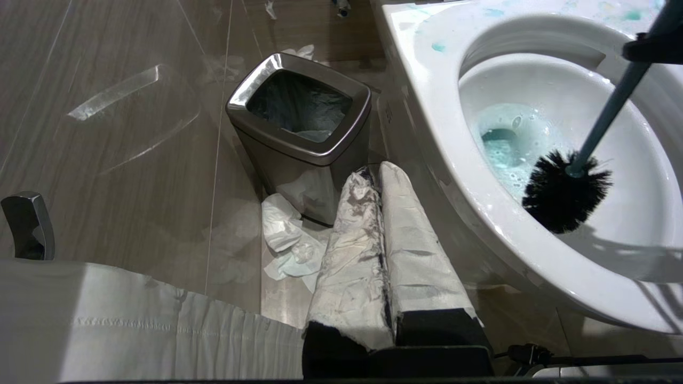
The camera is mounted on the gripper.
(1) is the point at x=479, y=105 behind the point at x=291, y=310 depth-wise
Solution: Nope.
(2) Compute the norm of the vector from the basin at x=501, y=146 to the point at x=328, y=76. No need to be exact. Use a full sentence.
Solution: A string stretched from the basin at x=501, y=146 to the point at x=328, y=76 would measure 337 mm.
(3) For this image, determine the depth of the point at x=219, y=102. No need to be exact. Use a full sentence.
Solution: The camera is separated from the point at x=219, y=102 by 641 mm.
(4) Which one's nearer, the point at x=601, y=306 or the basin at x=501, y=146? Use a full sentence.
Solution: In the comparison between the point at x=601, y=306 and the basin at x=501, y=146, the closer to the camera is the point at x=601, y=306.
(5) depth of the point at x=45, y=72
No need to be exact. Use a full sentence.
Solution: From where the picture was taken, the point at x=45, y=72 is about 272 mm away.
